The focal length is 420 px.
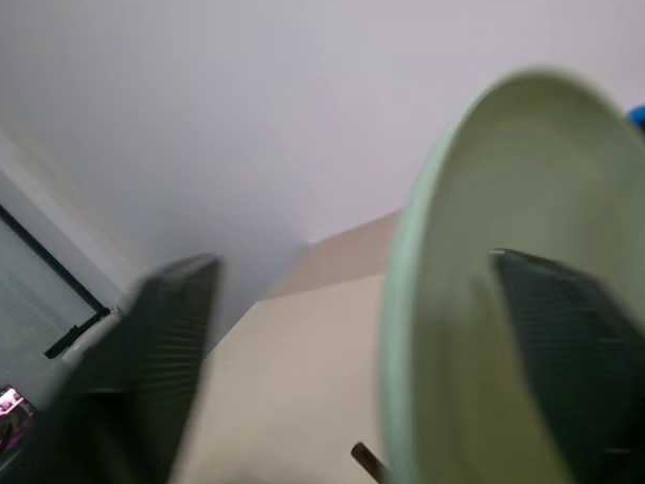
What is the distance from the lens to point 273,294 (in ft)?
2.889

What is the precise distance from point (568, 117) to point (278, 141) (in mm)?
713

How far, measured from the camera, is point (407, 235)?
88 millimetres

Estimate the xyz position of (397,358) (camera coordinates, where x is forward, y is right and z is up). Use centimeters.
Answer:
(7.8, 1.4, -2.2)

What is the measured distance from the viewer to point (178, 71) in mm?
829

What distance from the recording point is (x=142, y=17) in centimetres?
78.6

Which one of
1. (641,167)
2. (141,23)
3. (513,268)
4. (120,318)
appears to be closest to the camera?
(120,318)

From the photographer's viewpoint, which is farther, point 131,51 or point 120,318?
point 131,51

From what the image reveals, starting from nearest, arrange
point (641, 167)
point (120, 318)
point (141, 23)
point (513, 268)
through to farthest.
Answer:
point (120, 318)
point (513, 268)
point (641, 167)
point (141, 23)

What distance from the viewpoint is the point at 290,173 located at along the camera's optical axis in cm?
85.7

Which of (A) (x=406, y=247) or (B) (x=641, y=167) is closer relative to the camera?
(A) (x=406, y=247)

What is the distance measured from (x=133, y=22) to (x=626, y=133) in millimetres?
896

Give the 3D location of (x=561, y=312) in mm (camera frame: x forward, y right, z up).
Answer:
(77, 45, -13)

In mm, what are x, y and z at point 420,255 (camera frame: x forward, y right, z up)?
(88, 21, -3)

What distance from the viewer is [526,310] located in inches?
3.48

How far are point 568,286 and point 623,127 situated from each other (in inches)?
4.51

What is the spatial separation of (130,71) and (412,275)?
99.1 cm

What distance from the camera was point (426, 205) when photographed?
0.091 meters

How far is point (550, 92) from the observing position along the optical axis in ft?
0.440

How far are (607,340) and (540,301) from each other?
18 millimetres

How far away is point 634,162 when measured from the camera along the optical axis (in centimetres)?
15.8

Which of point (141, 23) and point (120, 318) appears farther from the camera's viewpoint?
point (141, 23)

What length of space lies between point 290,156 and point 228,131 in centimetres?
14.9
